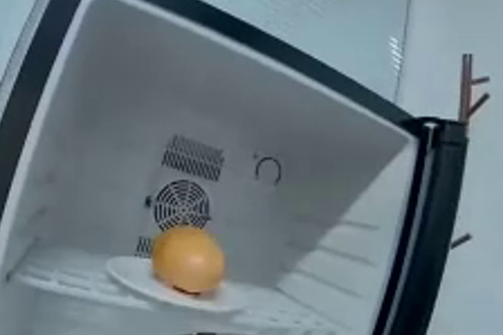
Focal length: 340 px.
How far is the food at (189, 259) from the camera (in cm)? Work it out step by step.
Real size ≈ 6.9 cm
Edges: (154, 254), (223, 265)
Size in pixels = √((223 − 154)² + (265 − 254)²) = 70 px
Distance from the camera = focal length × real size / size in pixels = 340 × 6.9 / 70 = 33.5 cm
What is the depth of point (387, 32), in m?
1.029
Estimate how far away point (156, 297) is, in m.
0.284
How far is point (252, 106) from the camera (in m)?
0.390
